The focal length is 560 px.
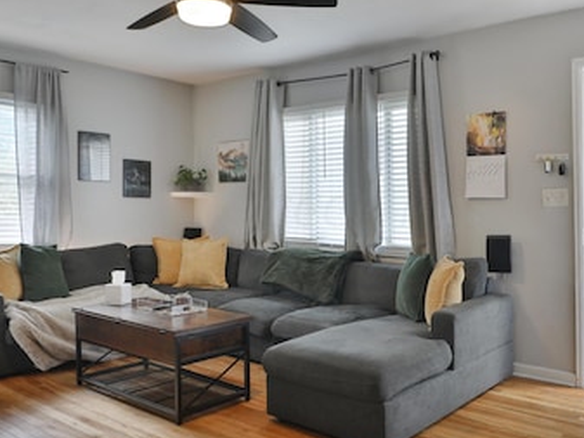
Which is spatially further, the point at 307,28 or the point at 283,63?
the point at 283,63

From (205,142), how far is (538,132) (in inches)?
148

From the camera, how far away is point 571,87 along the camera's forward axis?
11.6ft

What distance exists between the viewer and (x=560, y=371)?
11.9 feet

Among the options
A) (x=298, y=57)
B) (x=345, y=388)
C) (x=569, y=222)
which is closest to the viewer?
(x=345, y=388)

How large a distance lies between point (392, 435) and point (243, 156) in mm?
3740

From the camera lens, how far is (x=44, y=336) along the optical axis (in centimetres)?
436

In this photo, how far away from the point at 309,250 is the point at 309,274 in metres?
0.36

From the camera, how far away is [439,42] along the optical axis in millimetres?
4249

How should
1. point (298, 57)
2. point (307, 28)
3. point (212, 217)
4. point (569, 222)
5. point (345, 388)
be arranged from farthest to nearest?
point (212, 217) > point (298, 57) > point (307, 28) > point (569, 222) > point (345, 388)

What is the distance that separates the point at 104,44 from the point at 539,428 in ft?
14.3

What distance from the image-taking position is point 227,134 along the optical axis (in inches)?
240

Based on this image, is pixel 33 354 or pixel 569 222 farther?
pixel 33 354

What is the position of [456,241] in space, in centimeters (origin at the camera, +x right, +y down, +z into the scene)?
(129, 18, 420)

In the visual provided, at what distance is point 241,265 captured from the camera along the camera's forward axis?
5.47m

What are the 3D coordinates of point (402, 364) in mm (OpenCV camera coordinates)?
(588, 762, 2867)

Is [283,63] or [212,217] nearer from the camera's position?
[283,63]

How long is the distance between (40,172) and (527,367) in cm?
436

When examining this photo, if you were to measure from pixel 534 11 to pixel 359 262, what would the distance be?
2.35m

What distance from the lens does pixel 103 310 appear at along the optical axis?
402 cm

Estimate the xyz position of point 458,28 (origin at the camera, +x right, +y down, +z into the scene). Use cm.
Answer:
(126, -144, 403)

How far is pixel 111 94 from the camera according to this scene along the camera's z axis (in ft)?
19.0

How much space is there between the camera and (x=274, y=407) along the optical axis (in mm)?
3231
